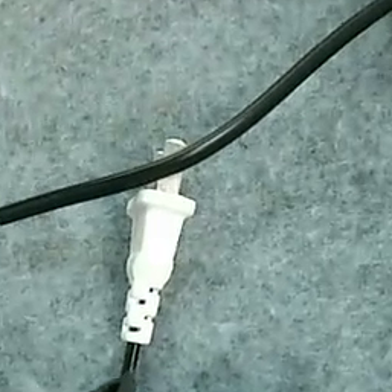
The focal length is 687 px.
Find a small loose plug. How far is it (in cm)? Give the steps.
Position in the image: (157, 240)
Opposite edges: (122, 323), (171, 177)
Apparent size = sqrt((171 - 122)**2 + (323 - 177)**2) = 154 px
Actual size ~ 4.0 cm
Distance from the camera = focal length * actual size / apparent size = 687 * 4.0 / 154 = 17.8 cm
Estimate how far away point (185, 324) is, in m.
0.183
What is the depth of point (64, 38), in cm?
21.0
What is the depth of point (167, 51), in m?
0.203
